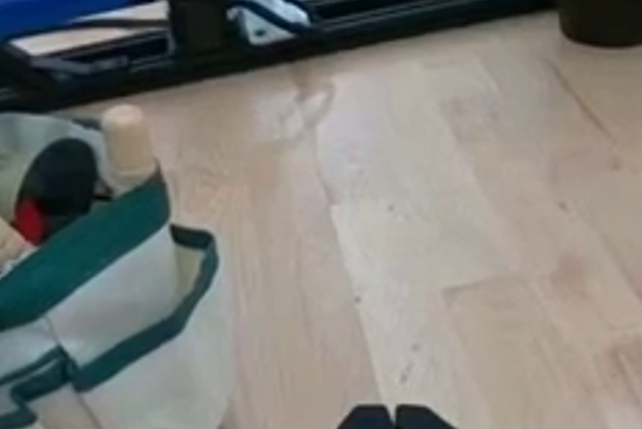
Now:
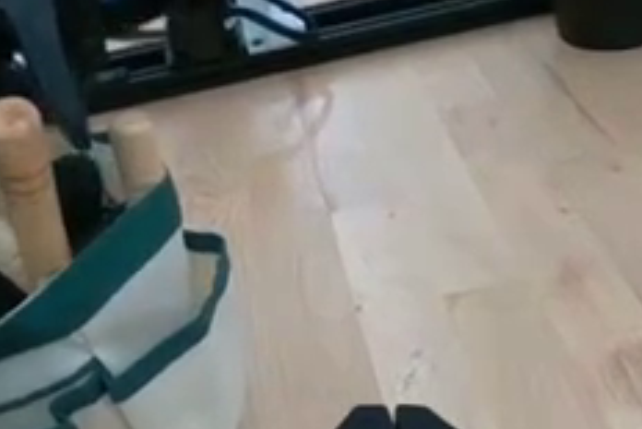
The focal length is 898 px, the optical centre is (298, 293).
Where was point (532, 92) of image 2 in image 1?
[534, 88]
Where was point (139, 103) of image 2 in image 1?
[138, 92]
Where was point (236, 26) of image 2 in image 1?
[238, 17]
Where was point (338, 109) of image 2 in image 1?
[340, 101]
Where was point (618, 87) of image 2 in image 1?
[620, 84]
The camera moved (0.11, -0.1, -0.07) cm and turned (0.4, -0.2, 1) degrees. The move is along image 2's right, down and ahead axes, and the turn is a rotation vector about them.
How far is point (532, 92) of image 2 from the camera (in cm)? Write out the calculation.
In image 1: (534, 88)
Lens distortion: small
Without the rotation = (534, 88) rotated by (-0.4, 0.2, -1) degrees = (533, 90)
Parallax in y = 90 − 92 = -2 px, too small to triangulate
Estimated depth ≈ 63.4 cm
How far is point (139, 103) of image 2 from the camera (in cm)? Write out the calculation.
In image 1: (138, 92)
Lens distortion: small
Without the rotation = (138, 92) rotated by (-0.4, 0.2, -1) degrees = (138, 101)
Parallax in y = 101 − 103 = -2 px, too small to triangulate
Estimated depth ≈ 73.4 cm
